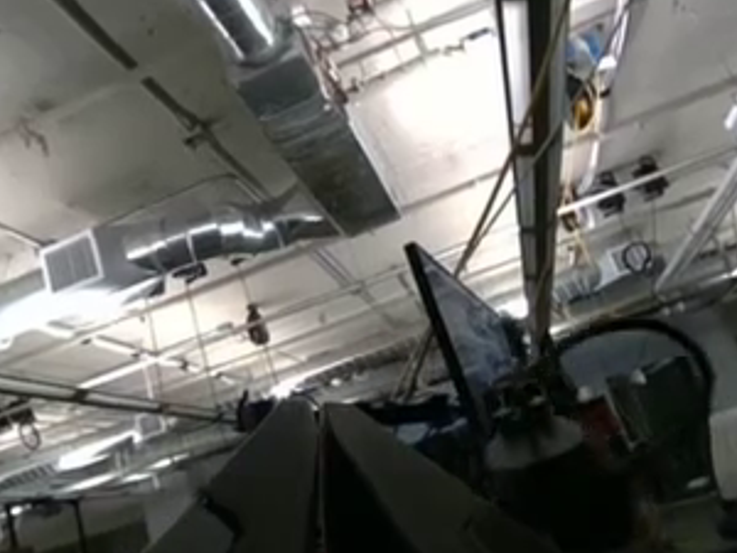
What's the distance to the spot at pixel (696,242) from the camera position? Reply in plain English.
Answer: Looking through the camera, the spot at pixel (696,242) is about 5223 millimeters away.
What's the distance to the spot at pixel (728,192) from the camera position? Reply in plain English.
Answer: Looking through the camera, the spot at pixel (728,192) is about 5061 millimeters away.
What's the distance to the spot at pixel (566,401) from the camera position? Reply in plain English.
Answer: Looking through the camera, the spot at pixel (566,401) is about 495 millimeters away.
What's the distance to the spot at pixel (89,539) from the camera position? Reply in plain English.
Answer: Looking through the camera, the spot at pixel (89,539) is about 4917 millimeters away.
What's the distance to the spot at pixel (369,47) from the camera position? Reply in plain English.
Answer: Looking through the camera, the spot at pixel (369,47) is about 3041 millimeters away.
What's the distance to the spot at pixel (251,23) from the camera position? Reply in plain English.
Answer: Looking through the camera, the spot at pixel (251,23) is about 2323 millimeters away.
